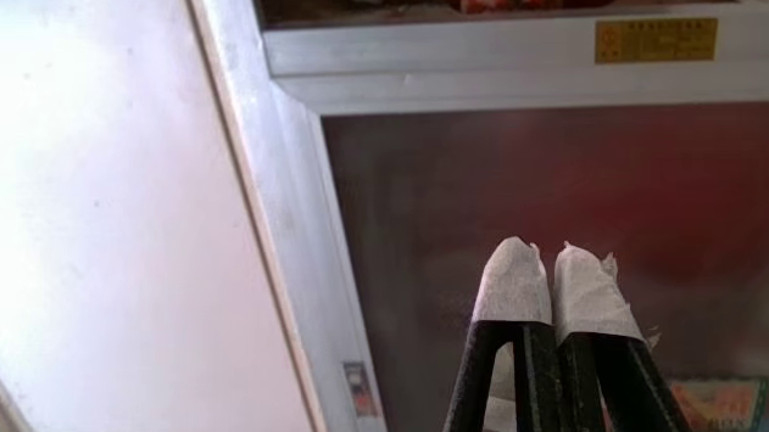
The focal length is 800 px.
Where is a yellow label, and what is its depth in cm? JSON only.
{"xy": [657, 40], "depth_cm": 62.0}
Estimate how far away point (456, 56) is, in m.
0.641
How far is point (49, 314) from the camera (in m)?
1.166
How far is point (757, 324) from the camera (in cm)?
79.3
